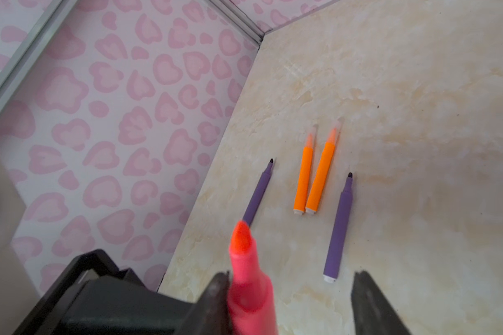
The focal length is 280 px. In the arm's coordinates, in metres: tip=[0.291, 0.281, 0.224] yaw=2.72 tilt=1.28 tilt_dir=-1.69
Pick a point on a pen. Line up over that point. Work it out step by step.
Pen: pixel (250, 284)
Spot straight below the gripper: (286, 288)
Offset right in the image: about 0.003 m
Offset up in the image: about -0.002 m
Image right, in the arm's axes = (cos(yaw), sin(yaw)) = (cos(2.72), sin(2.72)) = (-0.912, 0.409)
Image up, in the arm's axes = (-sin(yaw), cos(yaw)) = (-0.409, -0.912)
Move = offset right * image right + offset up * image up = 0.003 * (-0.912, 0.409) + (-0.002) * (-0.409, -0.912) = (-0.002, 0.003) m
New position = tip + move = (0.291, 0.281) + (-0.002, 0.003) = (0.289, 0.284) m
Distance to move = sqrt((-0.002)^2 + 0.003^2) = 0.004 m
Lined up already (within 0.02 m)? 0.004 < 0.02, so yes
